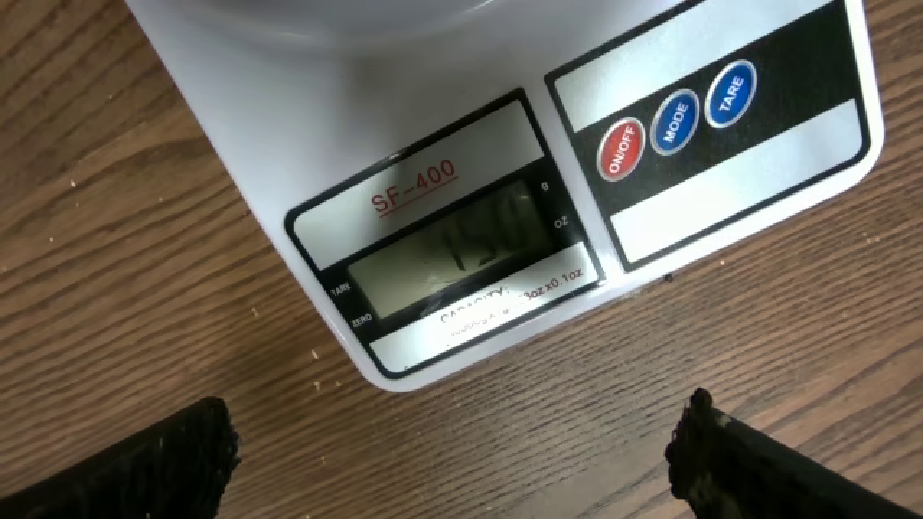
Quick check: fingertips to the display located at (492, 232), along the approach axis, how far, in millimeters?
About 42 mm.

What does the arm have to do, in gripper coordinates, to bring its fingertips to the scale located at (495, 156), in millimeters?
Right 9 mm, up 45 mm, forward 44 mm.

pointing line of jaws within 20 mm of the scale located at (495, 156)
No.

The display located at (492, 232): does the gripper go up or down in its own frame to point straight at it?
Up.

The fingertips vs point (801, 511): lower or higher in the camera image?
Higher.

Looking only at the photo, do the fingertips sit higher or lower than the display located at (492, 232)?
Lower.

